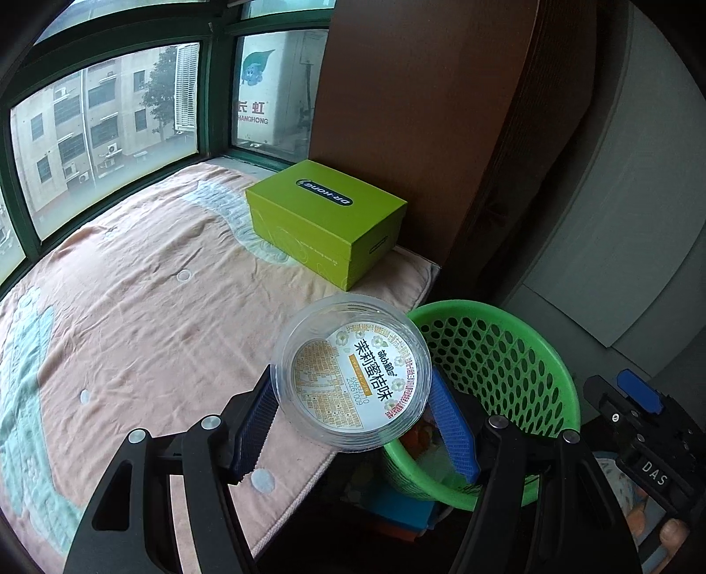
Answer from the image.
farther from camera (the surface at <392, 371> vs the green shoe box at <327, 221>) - the green shoe box at <327, 221>
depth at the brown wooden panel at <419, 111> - 30.6 cm
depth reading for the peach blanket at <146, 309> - 29.7 cm
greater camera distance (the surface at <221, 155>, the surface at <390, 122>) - the surface at <221, 155>
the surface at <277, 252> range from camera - 41.1 cm
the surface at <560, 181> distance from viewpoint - 46.6 cm
